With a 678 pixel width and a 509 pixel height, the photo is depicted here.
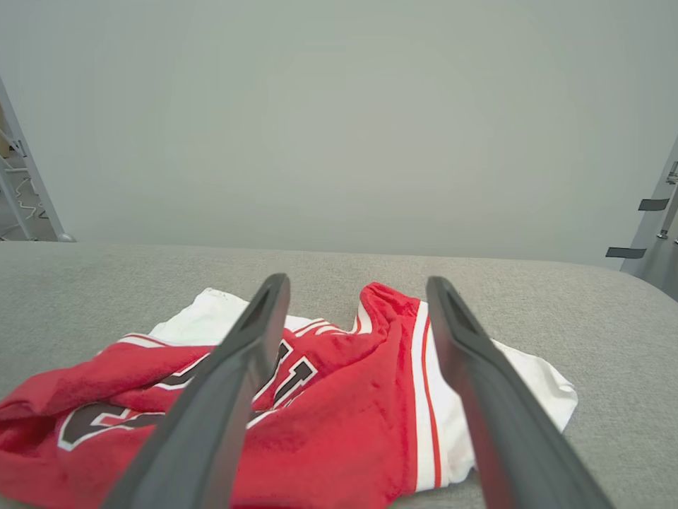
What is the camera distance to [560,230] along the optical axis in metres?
0.61

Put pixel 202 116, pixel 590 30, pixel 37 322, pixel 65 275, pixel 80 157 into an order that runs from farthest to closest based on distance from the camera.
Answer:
pixel 80 157
pixel 202 116
pixel 590 30
pixel 65 275
pixel 37 322

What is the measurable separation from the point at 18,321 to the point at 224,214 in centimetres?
40.7

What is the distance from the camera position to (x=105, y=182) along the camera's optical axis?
0.70 m

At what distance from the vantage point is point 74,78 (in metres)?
0.60

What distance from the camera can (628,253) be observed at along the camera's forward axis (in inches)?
24.00

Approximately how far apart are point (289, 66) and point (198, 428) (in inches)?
22.98

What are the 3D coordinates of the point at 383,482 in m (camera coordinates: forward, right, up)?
(0.183, 0.024, -0.121)

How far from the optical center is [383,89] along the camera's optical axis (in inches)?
21.19

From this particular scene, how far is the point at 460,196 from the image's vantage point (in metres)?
0.60

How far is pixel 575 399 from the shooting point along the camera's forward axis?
9.45 inches

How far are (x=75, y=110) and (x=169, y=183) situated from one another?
0.687 feet

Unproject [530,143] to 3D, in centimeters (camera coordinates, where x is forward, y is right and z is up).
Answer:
(54.3, 30.7, 17.8)

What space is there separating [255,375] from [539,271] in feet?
1.41

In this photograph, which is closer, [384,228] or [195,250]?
[195,250]

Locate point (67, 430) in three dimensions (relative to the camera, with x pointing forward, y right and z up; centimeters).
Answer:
(16.8, -13.3, -8.6)

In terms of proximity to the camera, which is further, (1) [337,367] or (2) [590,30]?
(2) [590,30]

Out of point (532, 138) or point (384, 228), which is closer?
point (532, 138)

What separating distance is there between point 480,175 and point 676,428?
0.44m

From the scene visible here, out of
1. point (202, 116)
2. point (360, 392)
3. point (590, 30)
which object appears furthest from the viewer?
point (202, 116)

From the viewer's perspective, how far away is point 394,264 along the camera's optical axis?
43.1cm

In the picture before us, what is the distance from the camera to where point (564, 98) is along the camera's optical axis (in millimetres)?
505

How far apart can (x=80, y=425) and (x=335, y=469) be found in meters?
0.13
